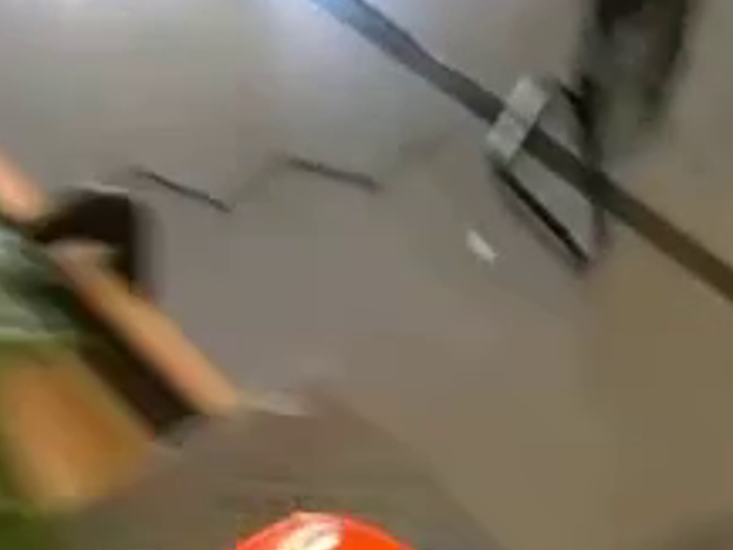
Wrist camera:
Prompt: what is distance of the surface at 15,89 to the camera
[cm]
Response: 191.7

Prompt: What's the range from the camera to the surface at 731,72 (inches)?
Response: 89.8

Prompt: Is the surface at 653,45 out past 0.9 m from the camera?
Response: Yes

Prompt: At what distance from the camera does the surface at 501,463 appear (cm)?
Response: 154.5

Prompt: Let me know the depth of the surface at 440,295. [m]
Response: 1.747

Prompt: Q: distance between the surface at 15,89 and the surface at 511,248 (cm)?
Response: 90.3

